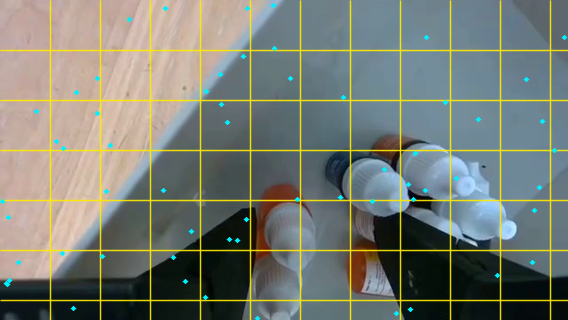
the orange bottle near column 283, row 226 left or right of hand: left
